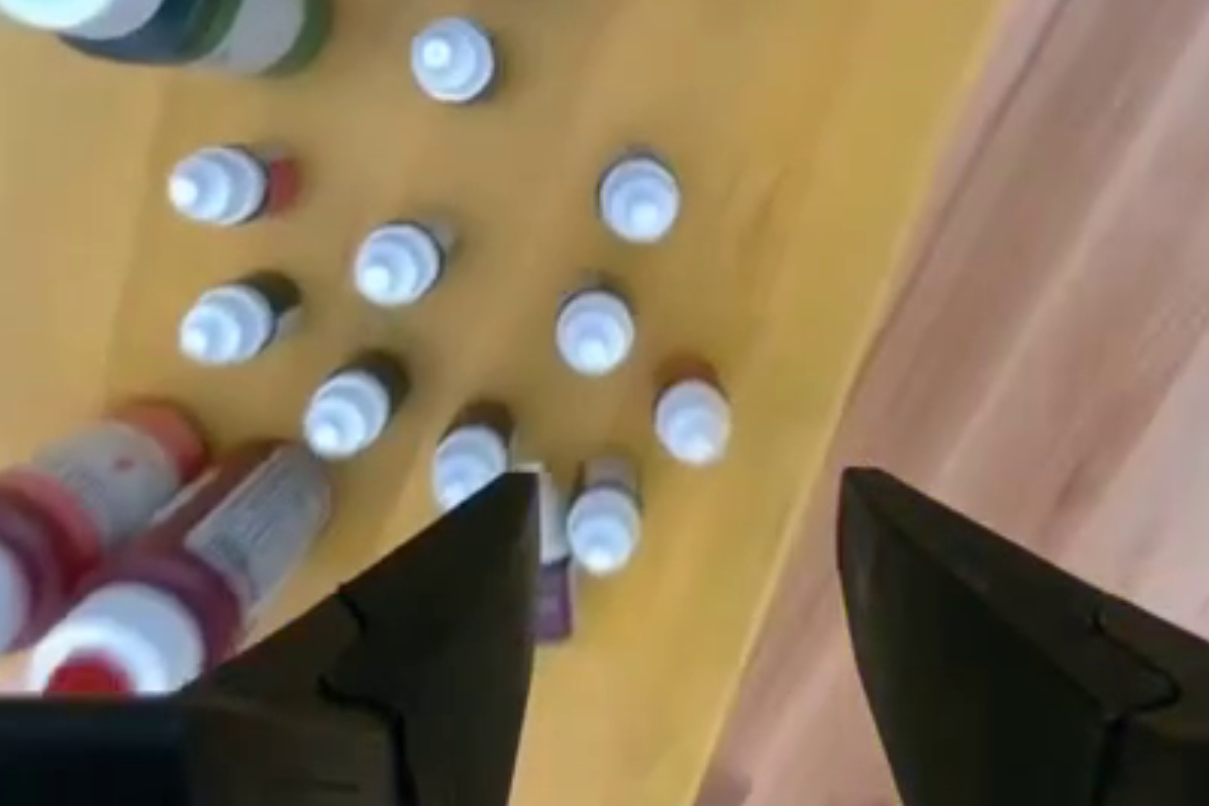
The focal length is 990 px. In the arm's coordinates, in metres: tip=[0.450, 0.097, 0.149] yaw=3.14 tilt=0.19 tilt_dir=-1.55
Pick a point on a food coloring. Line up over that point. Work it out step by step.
Food coloring: pixel (598, 331)
Spot straight below the gripper: (651, 328)
Gap right in the picture ≈ -0.013 m
Gap up in the picture ≈ 0.005 m
Picture right, in the arm's axes = (cos(yaw), sin(yaw)) = (cos(3.14), sin(3.14)) = (-1.000, 0.002)
Picture up, in the arm's axes = (-sin(yaw), cos(yaw)) = (-0.002, -1.000)
Move = gap right × picture right + gap up × picture up = -0.013 × (-1.000, 0.002) + 0.005 × (-0.002, -1.000) = (0.013, -0.005) m
New position = tip + move = (0.450, 0.097) + (0.013, -0.005) = (0.463, 0.092) m
Distance to move = √(0.013² + (-0.005)²) = 0.014 m
Lined up to begin with (within 0.02 m)? 0.014 < 0.02, so yes
